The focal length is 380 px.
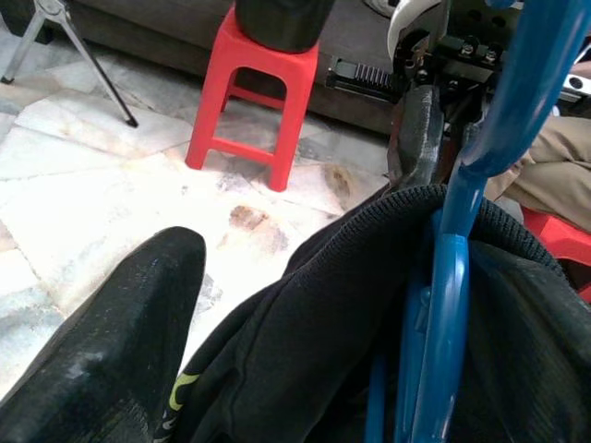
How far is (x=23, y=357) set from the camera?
2.444 feet

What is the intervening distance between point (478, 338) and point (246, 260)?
38.99 inches

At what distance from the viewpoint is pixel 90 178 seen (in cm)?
103.3

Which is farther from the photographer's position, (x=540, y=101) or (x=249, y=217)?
(x=249, y=217)

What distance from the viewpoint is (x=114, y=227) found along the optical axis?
972 millimetres

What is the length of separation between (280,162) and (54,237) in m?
0.655

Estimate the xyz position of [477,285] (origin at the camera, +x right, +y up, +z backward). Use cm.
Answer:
(4.0, -1.4, -8.4)

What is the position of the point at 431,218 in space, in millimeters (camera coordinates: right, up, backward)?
(34, 1, -95)

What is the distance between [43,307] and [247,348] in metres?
0.869

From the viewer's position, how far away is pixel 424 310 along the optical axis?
96 millimetres

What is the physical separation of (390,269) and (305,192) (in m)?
1.198

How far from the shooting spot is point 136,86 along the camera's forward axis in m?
1.334

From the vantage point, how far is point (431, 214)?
0.315 feet

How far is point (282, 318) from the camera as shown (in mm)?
126

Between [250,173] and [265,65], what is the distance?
0.377 meters

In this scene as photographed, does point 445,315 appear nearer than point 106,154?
Yes

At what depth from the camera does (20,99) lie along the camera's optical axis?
1.124m

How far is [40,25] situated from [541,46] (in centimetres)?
131.6

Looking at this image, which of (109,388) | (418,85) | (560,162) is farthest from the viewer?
(560,162)

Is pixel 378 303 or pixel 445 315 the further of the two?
pixel 378 303

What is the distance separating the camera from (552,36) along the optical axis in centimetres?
6.1

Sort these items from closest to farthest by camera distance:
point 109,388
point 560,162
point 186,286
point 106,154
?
point 109,388 < point 186,286 < point 560,162 < point 106,154

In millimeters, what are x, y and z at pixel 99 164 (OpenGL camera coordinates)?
(-580, 167, -1071)
